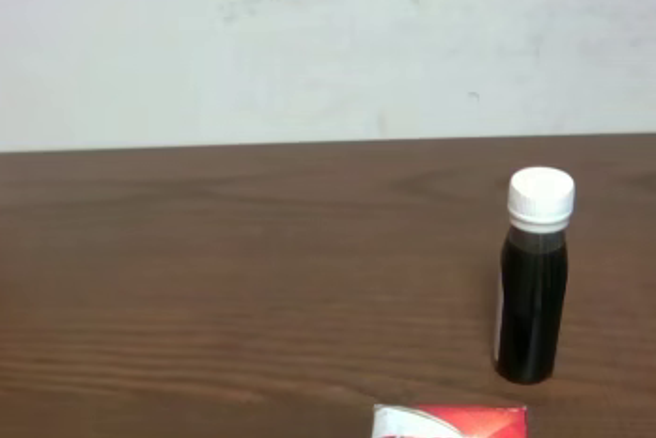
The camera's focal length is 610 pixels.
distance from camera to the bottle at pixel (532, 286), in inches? approximately 11.7 in
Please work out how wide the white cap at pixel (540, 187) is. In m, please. approximately 0.029 m
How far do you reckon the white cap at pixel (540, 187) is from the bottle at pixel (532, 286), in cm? approximately 5.1 cm
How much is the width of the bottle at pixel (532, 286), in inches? approximately 1.2 in
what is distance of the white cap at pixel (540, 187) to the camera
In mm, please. approximately 274 mm
